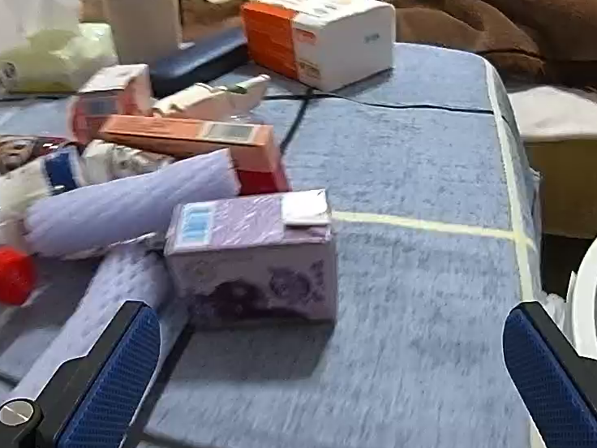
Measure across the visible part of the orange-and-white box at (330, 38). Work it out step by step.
Real span: about 14.9 cm
Opposite edges: (246, 38), (395, 38)
Apparent span = 395 - 246 = 149 px
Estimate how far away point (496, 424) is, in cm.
17.5
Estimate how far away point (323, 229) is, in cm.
21.0
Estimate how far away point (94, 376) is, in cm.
8.1
